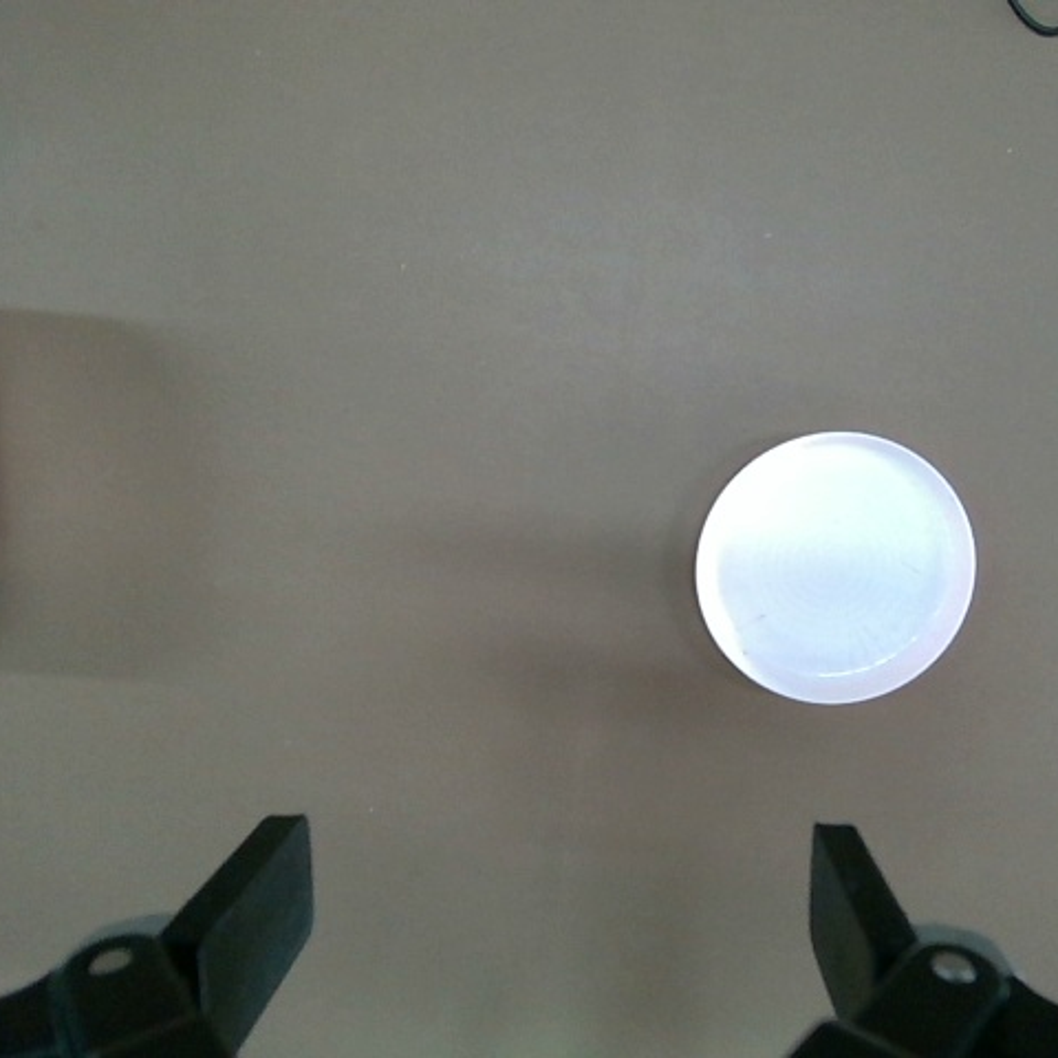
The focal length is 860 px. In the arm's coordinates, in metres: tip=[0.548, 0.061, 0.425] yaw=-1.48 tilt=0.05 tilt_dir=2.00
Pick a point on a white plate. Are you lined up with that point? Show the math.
White plate: at (838, 565)
Spot straight below the gripper: (635, 536)
Offset right in the image: about 0.137 m
Offset up in the image: about -0.019 m
Image right, in the arm's axes = (cos(yaw), sin(yaw)) = (cos(-1.48), sin(-1.48)) = (0.091, -0.996)
Image up, in the arm's axes = (-sin(yaw), cos(yaw)) = (0.996, 0.091)
Move = offset right * image right + offset up * image up = 0.137 * (0.091, -0.996) + (-0.019) * (0.996, 0.091) = (-0.006, -0.138) m
Target = tip + move = (0.548, 0.061) + (-0.006, -0.138) = (0.542, -0.077) m
Length of the move = sqrt((-0.006)^2 + (-0.138)^2) = 0.138 m
Lined up (within 0.02 m)? 0.138 >= 0.02, so no
